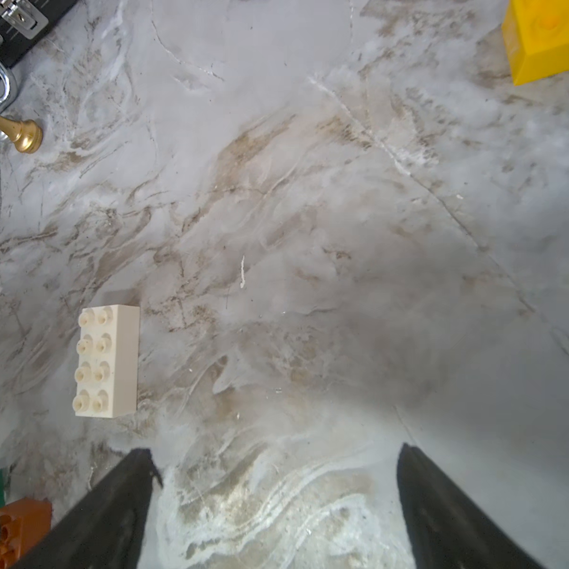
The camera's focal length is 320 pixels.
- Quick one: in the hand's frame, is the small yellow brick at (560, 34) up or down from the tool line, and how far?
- 115 mm up.
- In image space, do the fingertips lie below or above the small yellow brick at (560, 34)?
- Below.
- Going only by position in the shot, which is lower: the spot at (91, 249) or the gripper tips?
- The gripper tips.
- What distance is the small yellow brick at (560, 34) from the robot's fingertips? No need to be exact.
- 190 mm.
